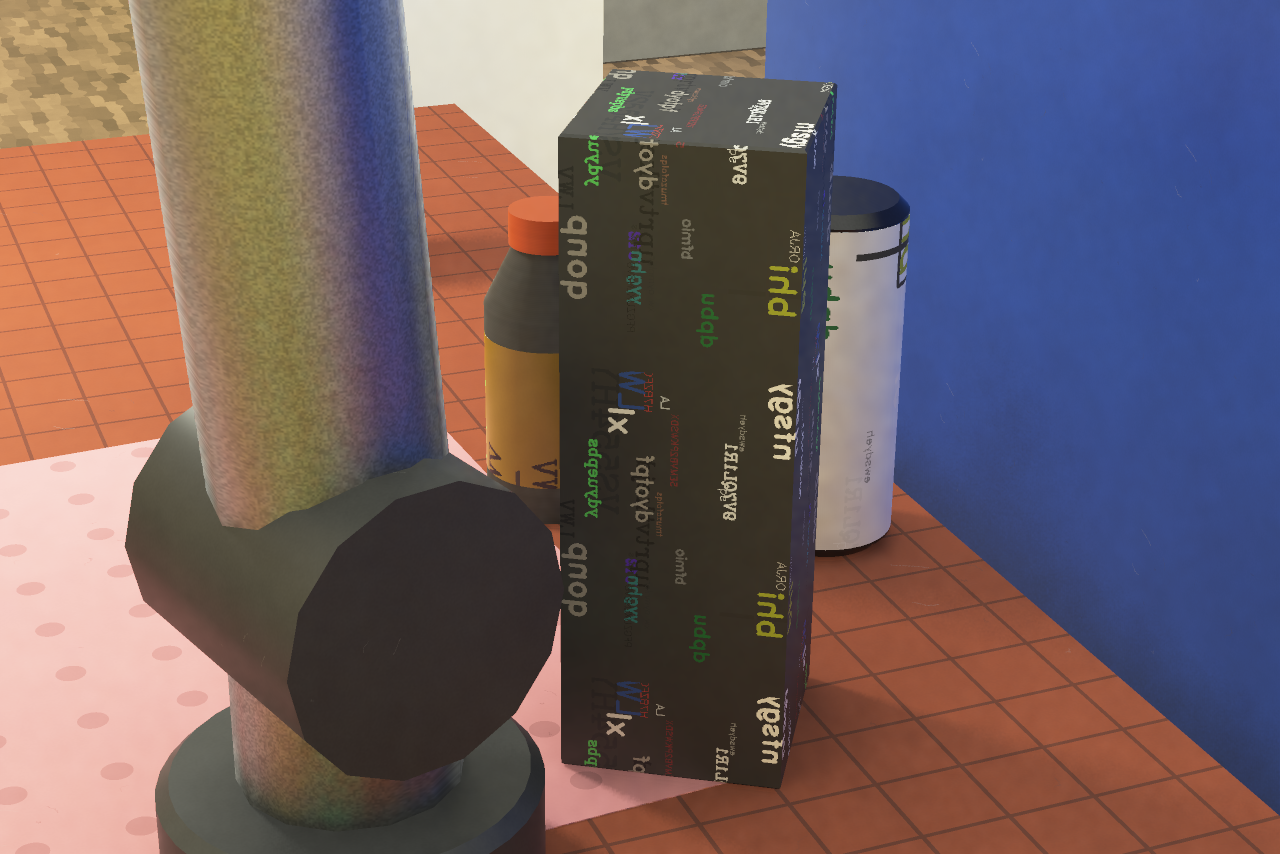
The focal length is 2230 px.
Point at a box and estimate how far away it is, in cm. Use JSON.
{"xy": [691, 418], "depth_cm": 64.4}
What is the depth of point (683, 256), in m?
0.624
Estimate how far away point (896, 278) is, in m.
0.794
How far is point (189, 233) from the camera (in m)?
0.540
